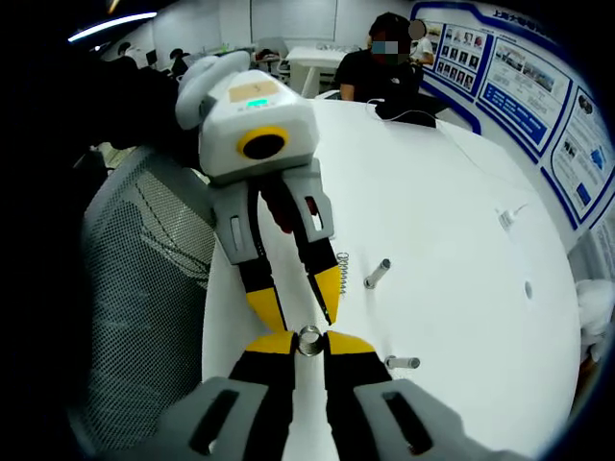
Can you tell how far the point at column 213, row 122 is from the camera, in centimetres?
around 7.4 cm
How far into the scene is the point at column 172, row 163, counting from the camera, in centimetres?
around 20.5 cm
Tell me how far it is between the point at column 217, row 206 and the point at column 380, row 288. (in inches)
around 8.0 in
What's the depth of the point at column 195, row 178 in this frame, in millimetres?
around 250 mm
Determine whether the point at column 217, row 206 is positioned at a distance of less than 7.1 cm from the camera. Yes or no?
no
